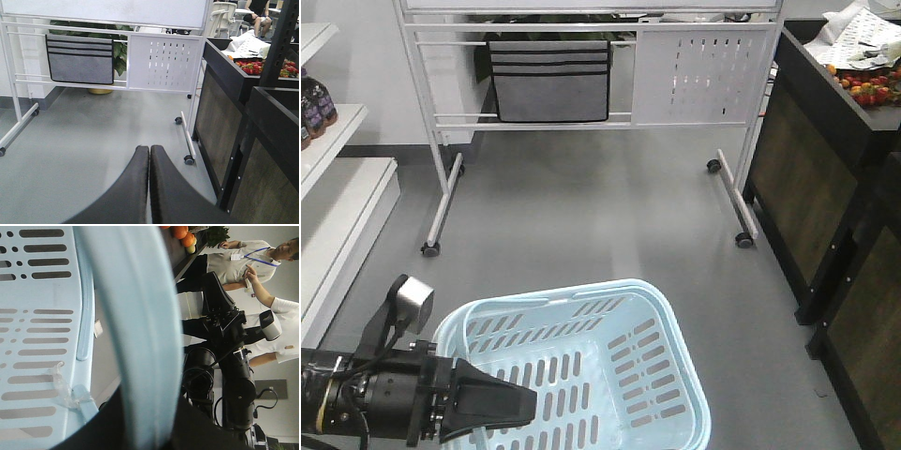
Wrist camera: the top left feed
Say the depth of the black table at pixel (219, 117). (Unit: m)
Estimated at 1.225 m.
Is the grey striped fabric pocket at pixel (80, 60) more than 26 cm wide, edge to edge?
yes
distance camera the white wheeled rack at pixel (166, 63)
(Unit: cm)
Around 147.8 cm.
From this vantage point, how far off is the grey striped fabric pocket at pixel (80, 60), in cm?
About 145.8 cm from the camera.
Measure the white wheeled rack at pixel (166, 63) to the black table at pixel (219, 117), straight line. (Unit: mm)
~496 mm
